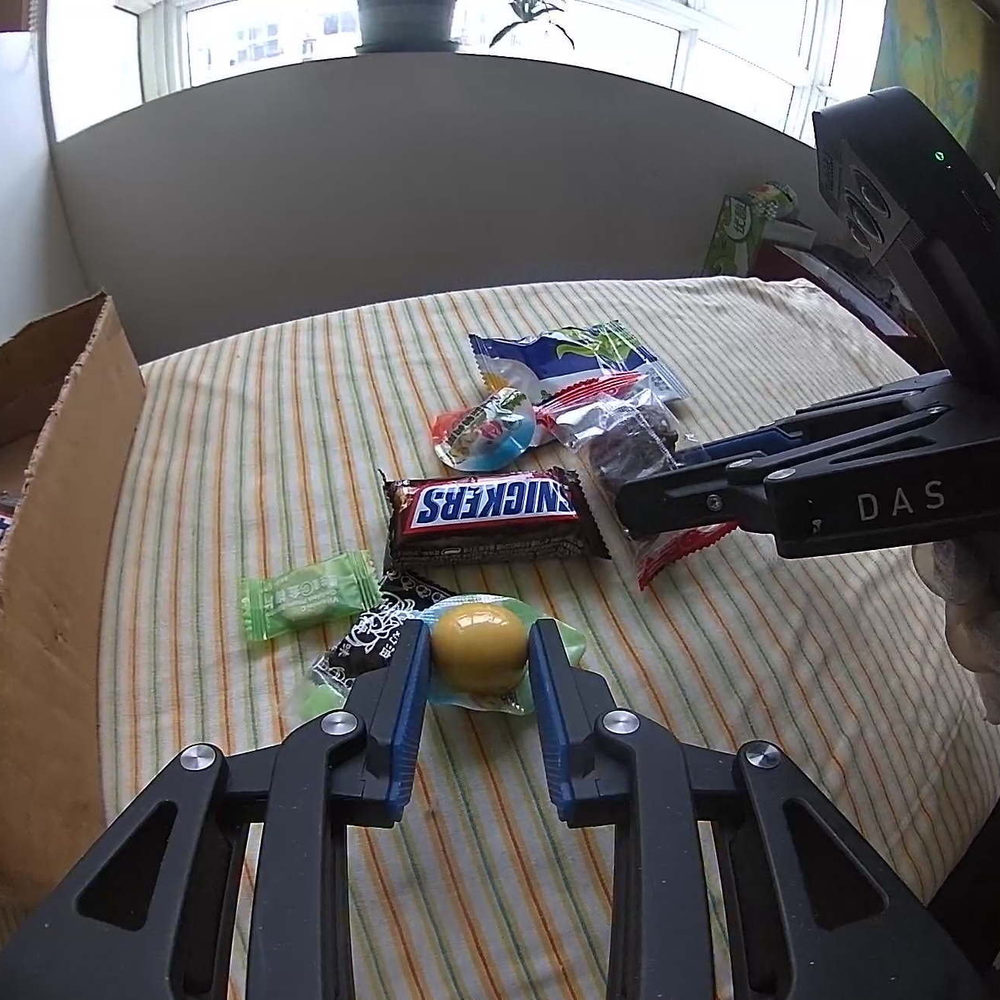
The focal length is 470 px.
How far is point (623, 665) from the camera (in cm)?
13.9
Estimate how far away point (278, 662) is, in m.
0.13
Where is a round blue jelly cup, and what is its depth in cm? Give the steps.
Pixel: (489, 441)
Endpoints: (438, 457), (533, 414)
Apparent size = sqrt((533 - 438)^2 + (457 - 414)^2) = 104 px
True size: about 4.0 cm
Distance from the camera = focal length * true size / apparent size = 470 * 4.0 / 104 = 18.1 cm
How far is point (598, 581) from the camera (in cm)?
15.9
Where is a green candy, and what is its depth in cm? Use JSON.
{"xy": [305, 595], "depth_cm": 14.3}
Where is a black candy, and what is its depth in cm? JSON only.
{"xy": [378, 635], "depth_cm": 13.4}
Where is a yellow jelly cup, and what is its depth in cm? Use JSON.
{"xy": [479, 645], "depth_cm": 11.7}
